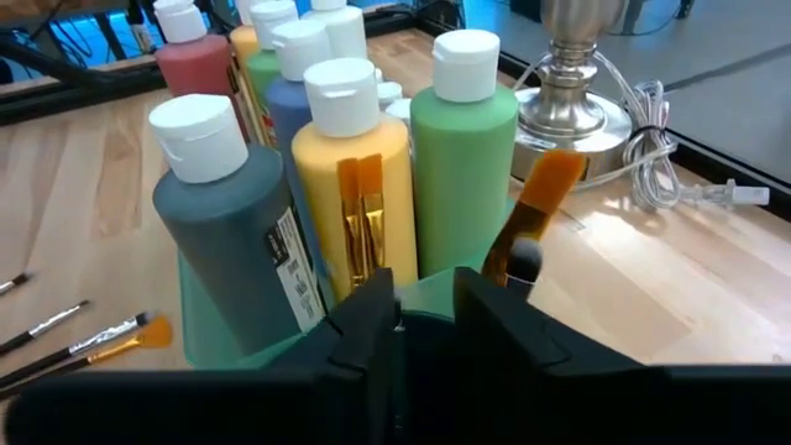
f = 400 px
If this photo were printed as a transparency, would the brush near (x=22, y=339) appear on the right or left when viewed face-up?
left
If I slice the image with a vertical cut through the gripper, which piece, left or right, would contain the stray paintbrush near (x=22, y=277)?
left
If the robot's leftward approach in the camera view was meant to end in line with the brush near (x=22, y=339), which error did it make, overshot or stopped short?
stopped short
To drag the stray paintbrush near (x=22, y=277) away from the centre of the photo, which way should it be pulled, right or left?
left
